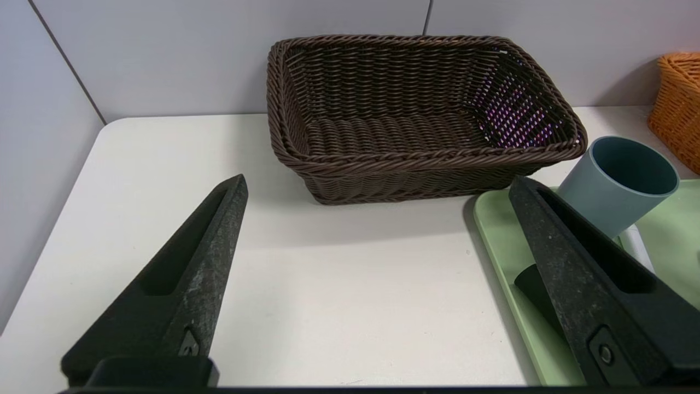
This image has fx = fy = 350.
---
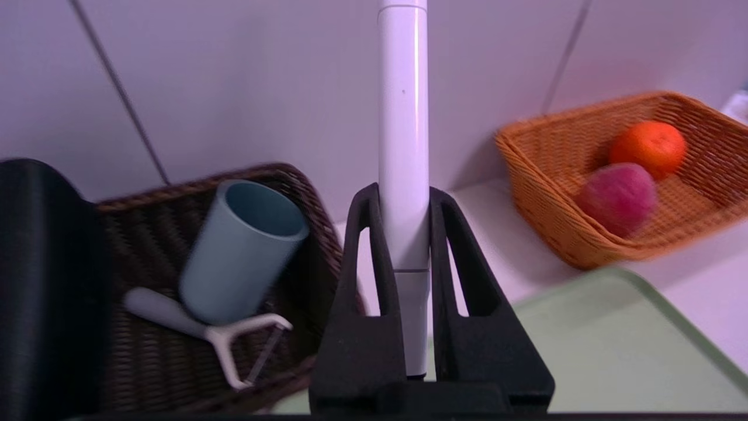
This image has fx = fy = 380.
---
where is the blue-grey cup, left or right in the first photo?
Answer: Right
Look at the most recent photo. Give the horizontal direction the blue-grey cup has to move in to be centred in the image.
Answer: Right
